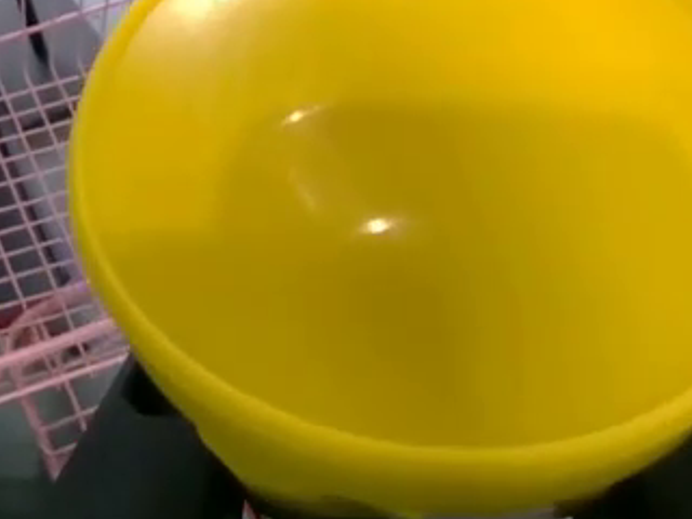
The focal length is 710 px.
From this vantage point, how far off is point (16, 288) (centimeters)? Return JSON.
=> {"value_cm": 101.8}
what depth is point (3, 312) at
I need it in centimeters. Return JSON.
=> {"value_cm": 102.5}
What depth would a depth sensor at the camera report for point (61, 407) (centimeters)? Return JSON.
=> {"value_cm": 106.0}
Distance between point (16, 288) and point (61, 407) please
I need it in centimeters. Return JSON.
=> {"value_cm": 19.0}
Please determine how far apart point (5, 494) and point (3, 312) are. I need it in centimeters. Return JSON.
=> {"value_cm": 26.6}
